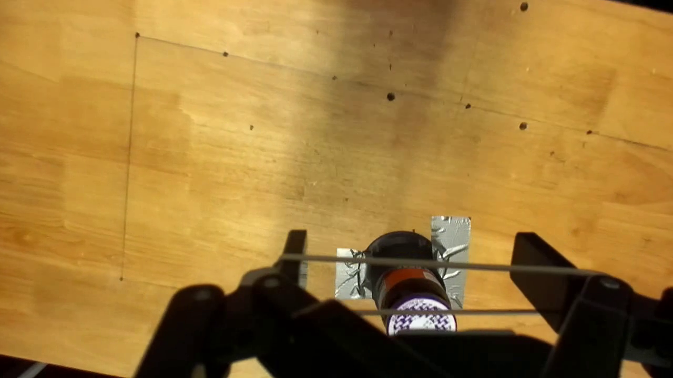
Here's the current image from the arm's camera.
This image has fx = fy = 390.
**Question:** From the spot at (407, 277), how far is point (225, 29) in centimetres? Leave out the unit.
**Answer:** 34.5

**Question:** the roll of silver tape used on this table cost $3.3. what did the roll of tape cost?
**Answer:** the roll of tape cost $3.3.

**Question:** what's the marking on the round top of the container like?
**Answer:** a purple pattern on white

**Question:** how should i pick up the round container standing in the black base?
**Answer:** grip it gently around the sides and lift it straight up so the base stays put.

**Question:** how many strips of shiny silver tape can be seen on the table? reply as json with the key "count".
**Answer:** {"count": 2}

